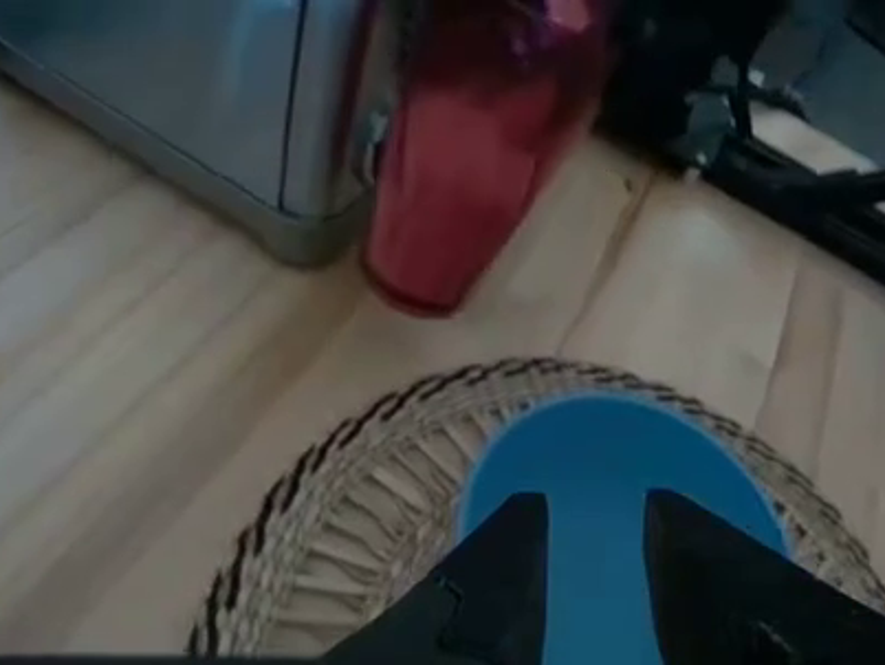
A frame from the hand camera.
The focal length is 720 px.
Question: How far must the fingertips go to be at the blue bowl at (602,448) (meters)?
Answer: I estimate 0.245 meters.

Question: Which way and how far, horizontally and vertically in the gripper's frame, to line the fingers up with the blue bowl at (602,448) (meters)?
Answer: It's 0.020 meters right and 0.086 meters down.

